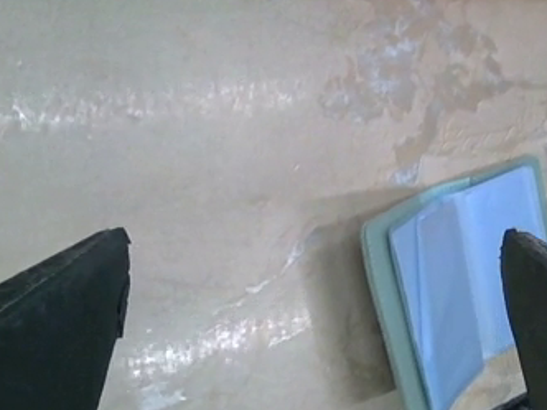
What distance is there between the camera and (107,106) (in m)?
0.270

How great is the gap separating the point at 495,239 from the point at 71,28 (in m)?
0.239

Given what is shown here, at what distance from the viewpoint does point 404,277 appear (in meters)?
0.290

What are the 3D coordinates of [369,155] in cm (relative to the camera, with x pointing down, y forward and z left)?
(-2.5, 32.6, -5.0)

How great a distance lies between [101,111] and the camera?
270mm

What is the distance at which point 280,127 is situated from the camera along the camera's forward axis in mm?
304

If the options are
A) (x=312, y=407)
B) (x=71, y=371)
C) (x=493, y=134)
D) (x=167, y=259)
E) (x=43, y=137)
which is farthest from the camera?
(x=493, y=134)

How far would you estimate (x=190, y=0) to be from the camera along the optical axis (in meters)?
0.283

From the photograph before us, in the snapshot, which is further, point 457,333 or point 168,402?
point 457,333

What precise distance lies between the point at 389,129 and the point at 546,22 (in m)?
0.143

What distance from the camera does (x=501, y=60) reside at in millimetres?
363

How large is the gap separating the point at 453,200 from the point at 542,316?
22.4 centimetres

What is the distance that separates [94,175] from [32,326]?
0.555ft

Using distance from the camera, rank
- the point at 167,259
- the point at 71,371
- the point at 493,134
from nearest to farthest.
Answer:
the point at 71,371 → the point at 167,259 → the point at 493,134

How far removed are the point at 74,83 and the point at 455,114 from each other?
200mm

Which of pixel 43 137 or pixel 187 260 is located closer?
pixel 43 137

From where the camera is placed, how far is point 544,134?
1.248 feet

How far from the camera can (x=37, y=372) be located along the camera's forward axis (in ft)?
0.359

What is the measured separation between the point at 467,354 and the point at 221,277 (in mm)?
134

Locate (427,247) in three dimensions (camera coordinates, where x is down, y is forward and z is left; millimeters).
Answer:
(20, 297, -72)

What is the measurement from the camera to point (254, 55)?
0.974 ft

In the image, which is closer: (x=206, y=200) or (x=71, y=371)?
(x=71, y=371)

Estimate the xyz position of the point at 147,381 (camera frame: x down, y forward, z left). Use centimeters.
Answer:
(7.2, 28.1, 5.1)
